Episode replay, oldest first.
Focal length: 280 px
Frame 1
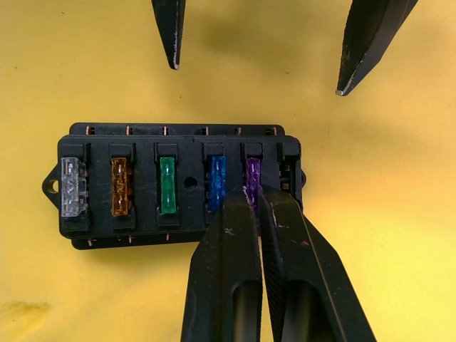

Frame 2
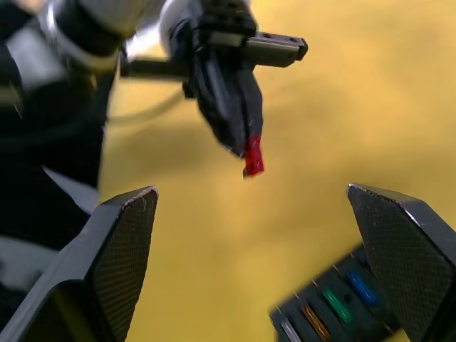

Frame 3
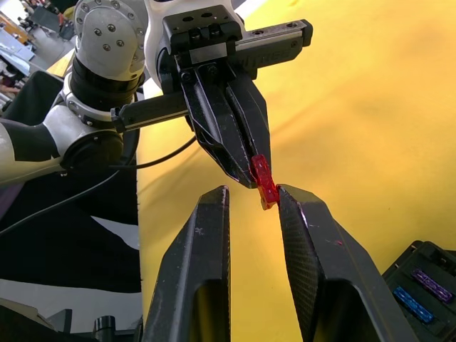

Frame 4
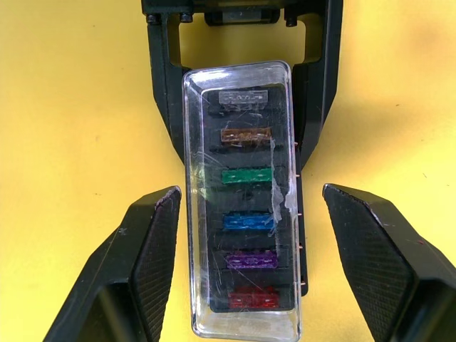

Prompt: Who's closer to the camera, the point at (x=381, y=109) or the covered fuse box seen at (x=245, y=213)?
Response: The covered fuse box seen at (x=245, y=213)

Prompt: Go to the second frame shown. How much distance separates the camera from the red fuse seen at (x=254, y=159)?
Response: 0.141 metres

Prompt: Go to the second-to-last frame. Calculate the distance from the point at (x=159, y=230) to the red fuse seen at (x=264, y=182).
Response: 0.261 metres

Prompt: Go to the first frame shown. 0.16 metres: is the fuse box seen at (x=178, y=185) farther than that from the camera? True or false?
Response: False

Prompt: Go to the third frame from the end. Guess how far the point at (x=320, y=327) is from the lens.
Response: 0.157 metres

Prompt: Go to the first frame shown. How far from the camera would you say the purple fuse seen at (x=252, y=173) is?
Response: 0.113 metres

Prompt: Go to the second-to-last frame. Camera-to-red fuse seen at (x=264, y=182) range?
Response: 0.103 metres

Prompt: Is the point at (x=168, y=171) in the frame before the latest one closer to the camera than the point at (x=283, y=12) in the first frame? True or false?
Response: False

